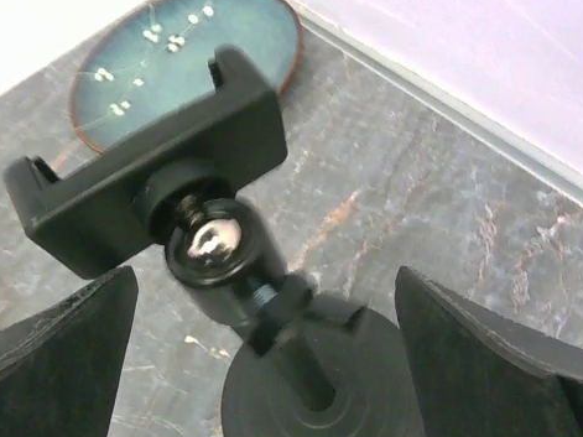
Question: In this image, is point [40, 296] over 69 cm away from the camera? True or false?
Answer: False.

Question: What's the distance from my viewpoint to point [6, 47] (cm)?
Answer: 50.8 cm.

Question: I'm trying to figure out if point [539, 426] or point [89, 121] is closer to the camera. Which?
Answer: Point [539, 426].

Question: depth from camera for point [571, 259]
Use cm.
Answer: 27.7 cm.

